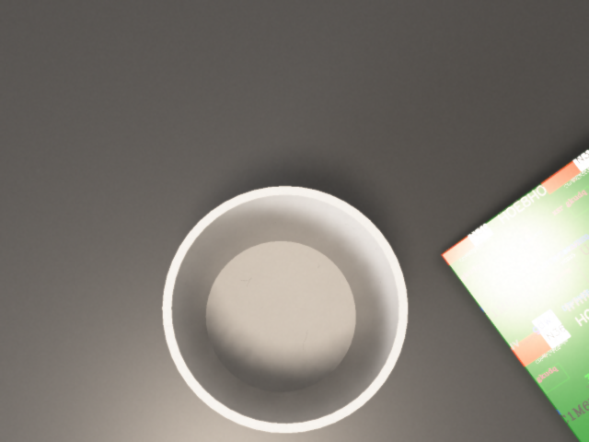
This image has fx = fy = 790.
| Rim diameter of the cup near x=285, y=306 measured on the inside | 8 centimeters |
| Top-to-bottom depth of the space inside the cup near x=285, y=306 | 8 centimeters |
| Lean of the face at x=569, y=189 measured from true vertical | 71 degrees |
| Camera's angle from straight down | 9 degrees |
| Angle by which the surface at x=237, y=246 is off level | 82 degrees |
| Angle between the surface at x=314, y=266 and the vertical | 90 degrees |
